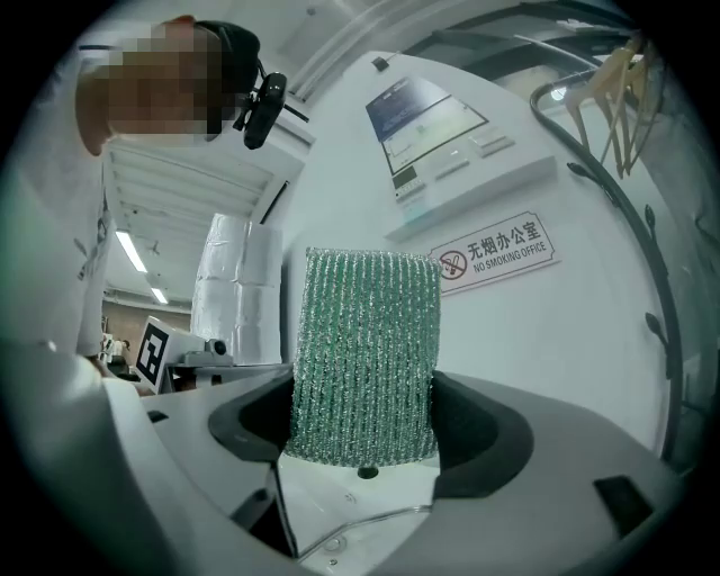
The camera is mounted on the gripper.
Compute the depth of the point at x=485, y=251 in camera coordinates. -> 11.6 in
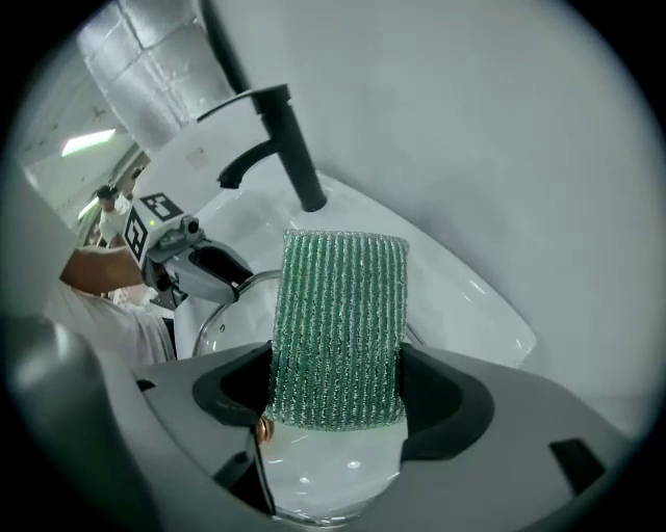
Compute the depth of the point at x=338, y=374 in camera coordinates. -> 2.8 in
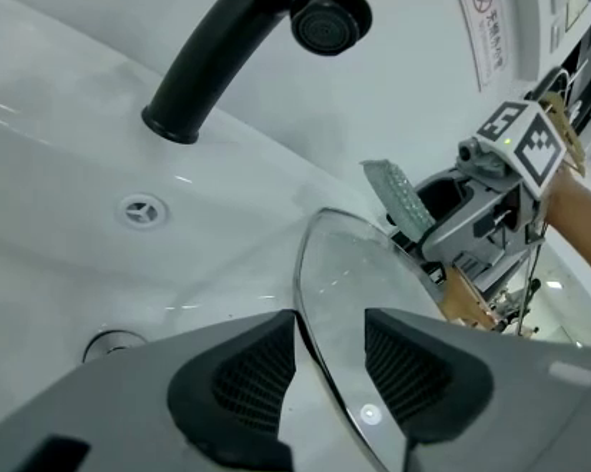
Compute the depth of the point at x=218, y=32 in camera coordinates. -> 3.7 in
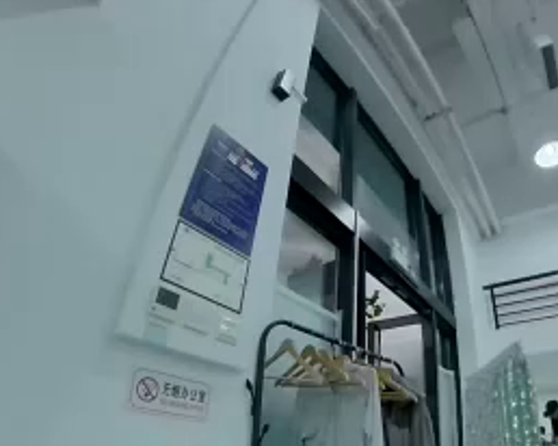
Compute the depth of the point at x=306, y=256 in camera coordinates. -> 88.5 in
